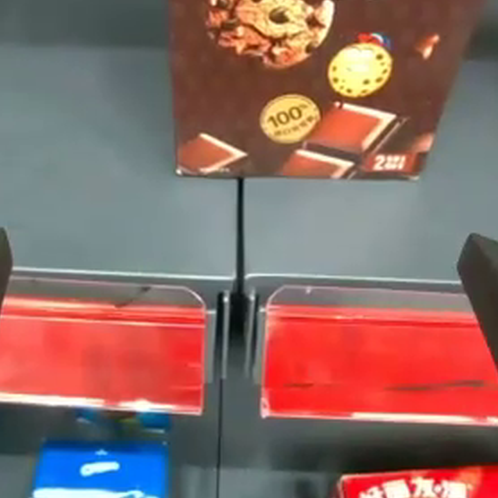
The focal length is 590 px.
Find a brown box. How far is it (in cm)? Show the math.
Pixel: (321, 29)
Endpoints: (172, 62), (459, 62)
Size in the image = 459 - 172 = 287 px
Actual size ≈ 9.1 cm
Depth = focal length * actual size / size in the image = 590 * 9.1 / 287 = 18.7 cm
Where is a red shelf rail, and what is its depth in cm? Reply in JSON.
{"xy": [377, 364], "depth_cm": 19.4}
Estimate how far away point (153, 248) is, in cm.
20.2
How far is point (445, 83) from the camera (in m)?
0.189
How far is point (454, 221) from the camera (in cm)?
20.9
